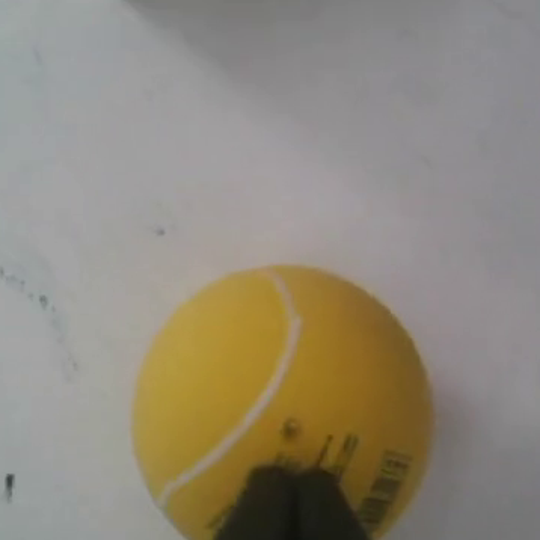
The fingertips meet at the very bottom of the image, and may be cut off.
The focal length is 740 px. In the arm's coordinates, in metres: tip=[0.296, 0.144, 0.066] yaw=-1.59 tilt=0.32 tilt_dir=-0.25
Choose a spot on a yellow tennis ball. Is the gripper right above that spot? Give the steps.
Yellow tennis ball: pixel (296, 408)
Going straight down, the gripper lands at: (266, 451)
Offset right in the picture ≈ 0.001 m
Offset up in the picture ≈ 0.019 m
Picture right, in the arm's axes = (cos(yaw), sin(yaw)) = (cos(-1.59), sin(-1.59)) = (-0.019, -1.000)
Picture up, in the arm's axes = (-sin(yaw), cos(yaw)) = (1.000, -0.019)
Move = offset right * picture right + offset up * picture up = 0.001 * (-0.019, -1.000) + 0.019 * (1.000, -0.019) = (0.019, -0.001) m
Goal = tip + move = (0.296, 0.144) + (0.019, -0.001) = (0.315, 0.143) m
Distance to move = sqrt(0.019^2 + (-0.001)^2) = 0.019 m
Lined up (within 0.02 m)? 0.019 < 0.02, so yes
